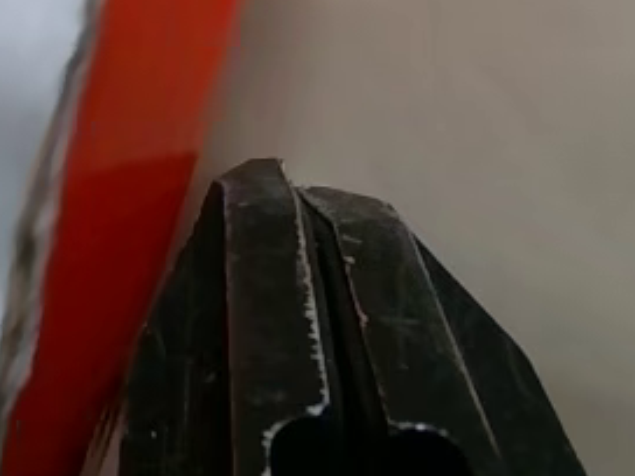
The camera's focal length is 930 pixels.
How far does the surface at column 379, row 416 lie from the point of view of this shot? 6.6 cm
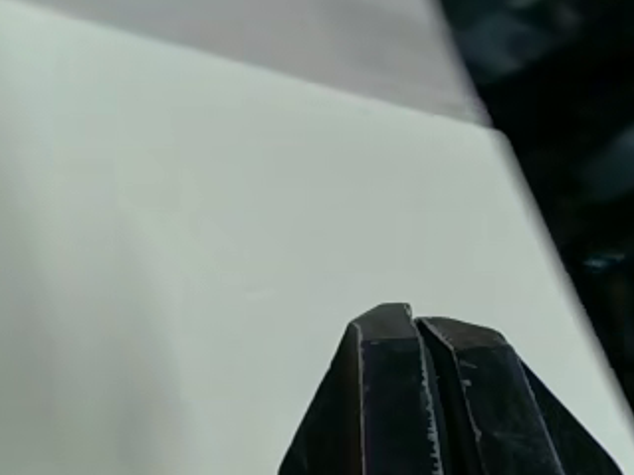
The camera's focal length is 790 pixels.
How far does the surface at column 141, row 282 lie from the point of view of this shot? 21.3 cm
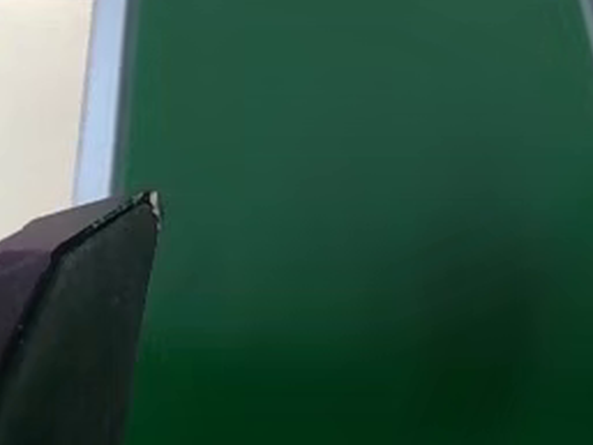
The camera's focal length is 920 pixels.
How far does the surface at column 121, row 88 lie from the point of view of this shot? 16.1 cm
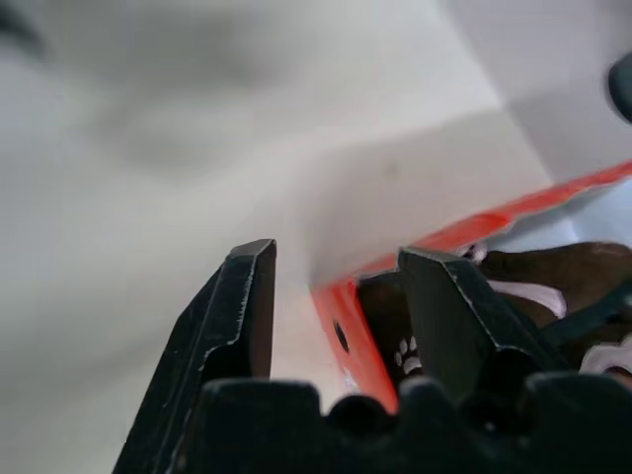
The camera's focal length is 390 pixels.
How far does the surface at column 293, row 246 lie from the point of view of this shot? 22.2 cm
